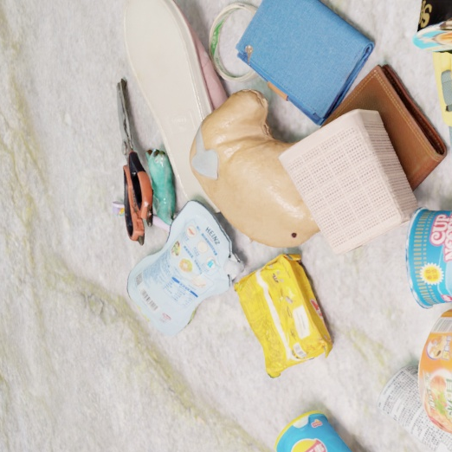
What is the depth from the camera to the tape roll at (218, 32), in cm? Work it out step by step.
Opposite edges: (238, 0), (237, 82)
Physical size parallel to the image plane ≈ 9.4 cm
Size in the image = √((238 - 237)² + (82 - 0)²) = 82 px
Focal length ≈ 790 px
Distance from the camera = focal length · physical size / size in the image = 790 · 9.4 / 82 = 90.6 cm
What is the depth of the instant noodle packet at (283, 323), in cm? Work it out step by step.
Opposite edges: (265, 263), (304, 362)
Physical size parallel to the image plane ≈ 12.3 cm
Size in the image = √((304 - 265)² + (362 - 263)²) = 106 px
Distance from the camera = focal length · physical size / size in the image = 790 · 12.3 / 106 = 91.7 cm
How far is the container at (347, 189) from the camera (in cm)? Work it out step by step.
Opposite edges: (322, 126), (382, 234)
Physical size parallel to the image plane ≈ 11.8 cm
Size in the image = √((382 - 322)² + (234 - 126)²) = 124 px
Distance from the camera = focal length · physical size / size in the image = 790 · 11.8 / 124 = 75.2 cm
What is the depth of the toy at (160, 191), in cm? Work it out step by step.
Opposite edges: (157, 148), (167, 224)
Physical size parallel to the image plane ≈ 9.7 cm
Size in the image = √((167 - 157)² + (224 - 148)²) = 77 px
Distance from the camera = focal length · physical size / size in the image = 790 · 9.7 / 77 = 99.5 cm
